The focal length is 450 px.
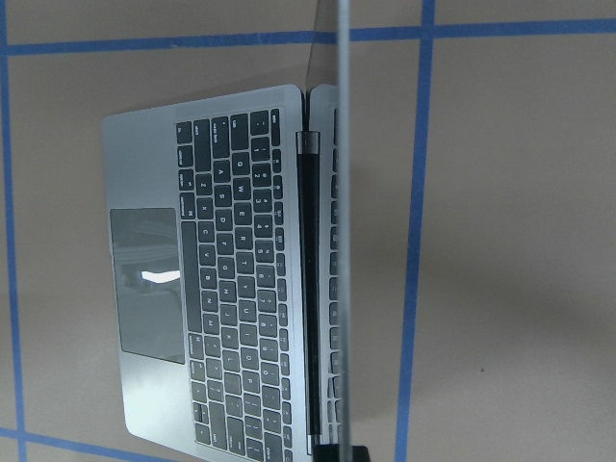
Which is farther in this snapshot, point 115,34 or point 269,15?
point 115,34

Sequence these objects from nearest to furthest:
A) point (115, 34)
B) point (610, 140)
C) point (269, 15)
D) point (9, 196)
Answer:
1. point (610, 140)
2. point (269, 15)
3. point (115, 34)
4. point (9, 196)

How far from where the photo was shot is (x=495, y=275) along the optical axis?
0.35 metres

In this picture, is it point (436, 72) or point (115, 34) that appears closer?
point (436, 72)

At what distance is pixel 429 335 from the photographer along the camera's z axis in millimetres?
371

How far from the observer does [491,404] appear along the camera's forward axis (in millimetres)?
367

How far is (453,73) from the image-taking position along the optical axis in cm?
34.4

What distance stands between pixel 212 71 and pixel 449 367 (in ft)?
1.06

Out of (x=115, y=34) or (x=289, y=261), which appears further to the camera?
(x=115, y=34)

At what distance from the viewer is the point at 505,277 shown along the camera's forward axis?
0.35 metres

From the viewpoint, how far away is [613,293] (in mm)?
336

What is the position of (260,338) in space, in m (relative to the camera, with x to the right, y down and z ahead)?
(-0.039, 0.086, 0.363)

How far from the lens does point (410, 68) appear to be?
0.35 meters

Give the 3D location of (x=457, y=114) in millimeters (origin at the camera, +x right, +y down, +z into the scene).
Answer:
(116, -92, 347)

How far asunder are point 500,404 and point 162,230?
325 mm

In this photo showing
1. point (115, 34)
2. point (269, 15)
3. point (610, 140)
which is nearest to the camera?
point (610, 140)

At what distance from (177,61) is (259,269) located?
200 mm

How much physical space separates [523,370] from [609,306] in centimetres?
8.1

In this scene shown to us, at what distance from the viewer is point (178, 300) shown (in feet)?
1.32

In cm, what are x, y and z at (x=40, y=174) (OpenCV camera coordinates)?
(-26.4, -5.7, 44.0)

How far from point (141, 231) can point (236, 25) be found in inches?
7.90

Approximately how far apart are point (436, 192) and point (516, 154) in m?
0.07

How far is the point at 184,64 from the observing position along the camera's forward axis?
0.39 metres
